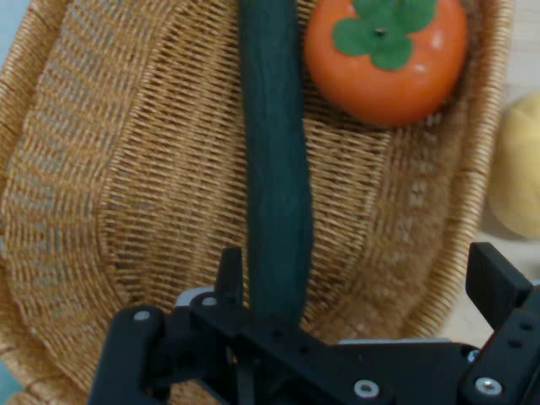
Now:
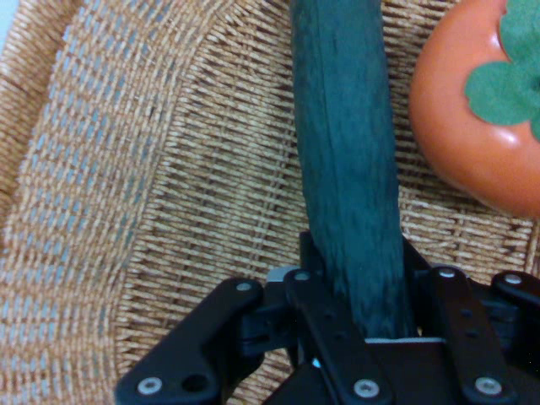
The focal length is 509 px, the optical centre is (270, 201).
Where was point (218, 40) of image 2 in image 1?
[182, 10]
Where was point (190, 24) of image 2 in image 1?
out of view
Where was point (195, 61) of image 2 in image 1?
[165, 24]
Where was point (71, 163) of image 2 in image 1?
[71, 84]
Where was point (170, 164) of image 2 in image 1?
[143, 95]
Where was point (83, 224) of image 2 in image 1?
[77, 132]
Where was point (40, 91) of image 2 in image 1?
[55, 29]
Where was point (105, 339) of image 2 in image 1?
[89, 216]
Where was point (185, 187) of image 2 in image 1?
[154, 111]
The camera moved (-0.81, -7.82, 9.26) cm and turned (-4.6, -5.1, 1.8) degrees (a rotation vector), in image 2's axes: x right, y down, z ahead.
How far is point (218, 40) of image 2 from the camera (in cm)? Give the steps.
In image 1: (182, 10)
Lens distortion: small
Corrected for the turn = (182, 10) rotated by (4.6, 5.1, -1.8) degrees = (219, -33)
Disparity in y = -33 - 40 = -73 px
Pixels from centre = -33 - 201 = -234 px
Depth = (focal length · move down - pixels from centre · move ahead) / disparity = (509 · (-7.82) - (-234) · 9.26) / (-73) = (-3980.38 - (-2166.84)) / (-73) = -1813.54 / (-73) = 24.8 cm
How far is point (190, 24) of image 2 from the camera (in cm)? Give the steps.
In image 1: out of view, so can't triangulate
Estimated depth ≈ 25.4 cm
